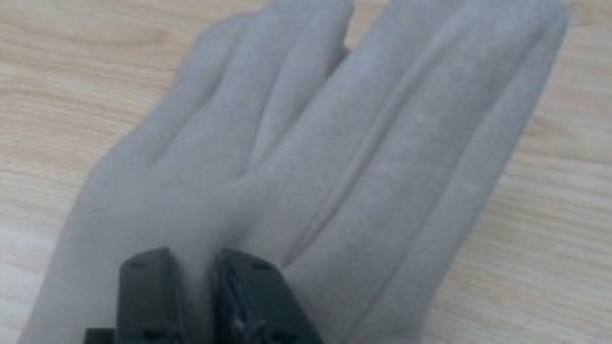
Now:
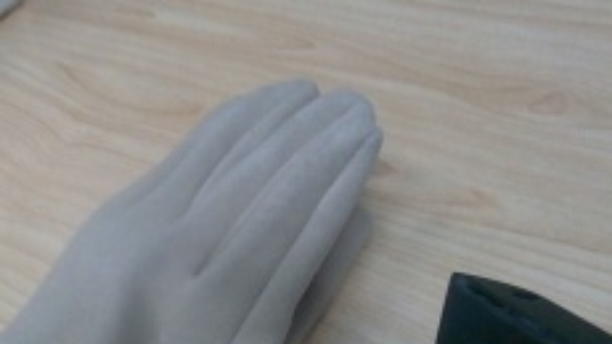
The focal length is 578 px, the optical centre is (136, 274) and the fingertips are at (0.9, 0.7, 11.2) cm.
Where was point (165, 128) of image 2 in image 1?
[123, 63]
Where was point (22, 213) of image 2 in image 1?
out of view
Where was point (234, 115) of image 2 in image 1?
[268, 24]
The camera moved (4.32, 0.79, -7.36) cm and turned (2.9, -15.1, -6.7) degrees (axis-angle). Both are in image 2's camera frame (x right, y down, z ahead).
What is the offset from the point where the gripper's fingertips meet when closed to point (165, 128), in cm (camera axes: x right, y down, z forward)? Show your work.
In image 1: (123, 63)
Lens distortion: small
Without the rotation = (123, 63) rotated by (-2.9, 15.1, 6.7) degrees = (301, 98)
Parallax in x = 301 - 165 = 136 px
Pixels from centre = 301 - 136 = 165 px
Depth = (focal length × move right - pixels from centre × move ahead) / parallax = (578 × 4.32 - 165 × (-7.36)) / 136 = (2496.96 - (-1214.4)) / 136 = 3711.36 / 136 = 27.3 cm
Right of the camera = (x - centre x) × depth / focal length = (165 - 136) × 27.3 / 578 = 1.4 cm
Down from the camera = (y - centre y) × depth / focal length = (128 - 274) × 27.3 / 578 = -6.9 cm
From the fingertips = (right, down, depth) - fingertips = (1.4, -6.9, 27.3) - (0.9, 0.7, 11.2) = (0.5, -7.6, 16.1) cm
Is that point where the fingertips would close? no
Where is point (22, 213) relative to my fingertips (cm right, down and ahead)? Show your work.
In image 1: out of view, so can't triangulate
Depth by eye ≈ 26.0 cm
Right of the camera = (x - centre x) × depth / focal length = (22 - 136) × 26.0 / 578 = -5.1 cm
Down from the camera = (y - centre y) × depth / focal length = (213 - 274) × 26.0 / 578 = -2.7 cm
From the fingertips = (right, down, depth) - fingertips = (-5.1, -2.7, 26.0) - (0.9, 0.7, 11.2) = (-6.0, -3.4, 14.8) cm
Is that point where the fingertips would close? no
